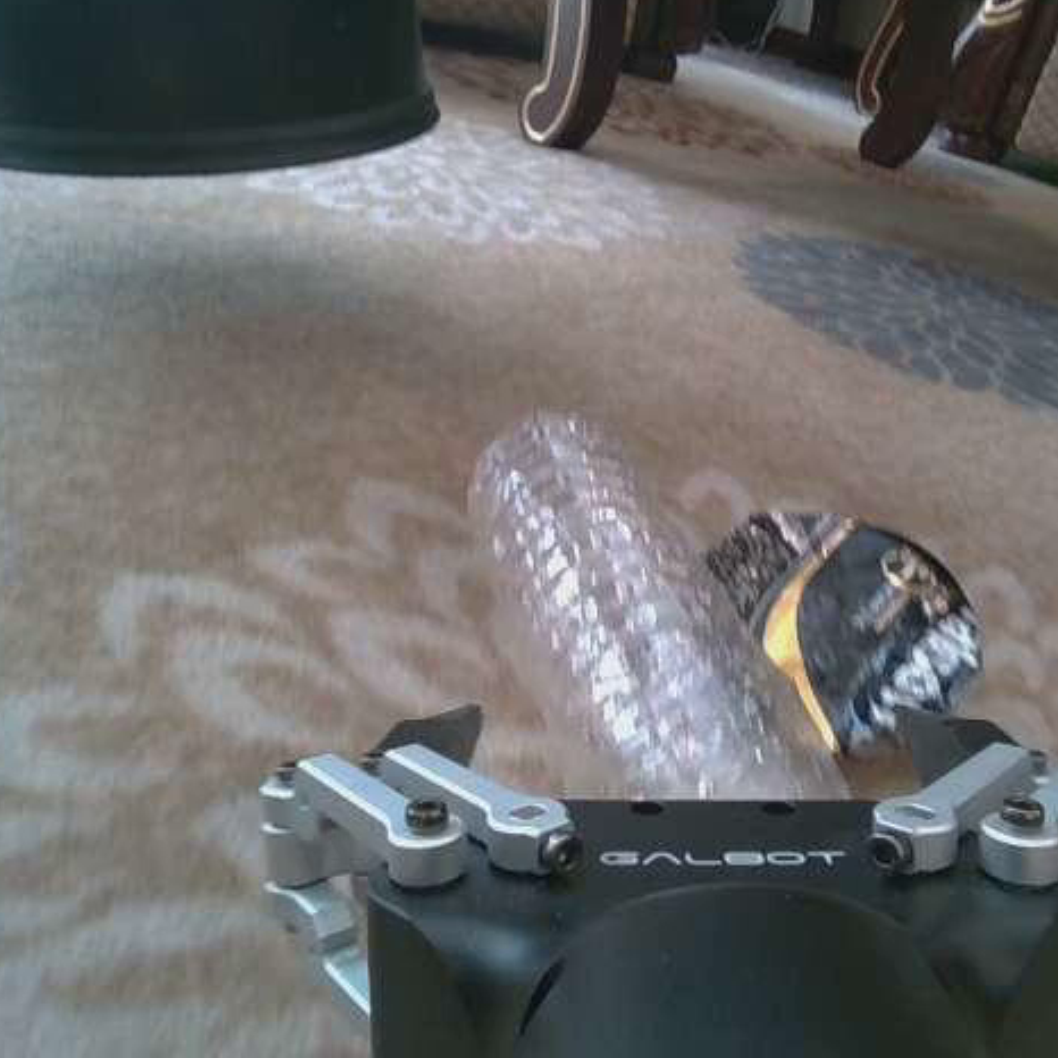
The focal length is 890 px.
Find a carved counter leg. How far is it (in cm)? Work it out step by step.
Position in the image: (580, 46)
Edge pixels: (546, 49), (620, 65)
Size in the image = √((620 − 546)² + (65 − 49)²) = 76 px
Actual size ≈ 7.9 cm
Depth = focal length × actual size / size in the image = 890 × 7.9 / 76 = 92.5 cm
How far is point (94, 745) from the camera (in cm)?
22.6
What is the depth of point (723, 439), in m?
0.46
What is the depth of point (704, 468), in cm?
42.7
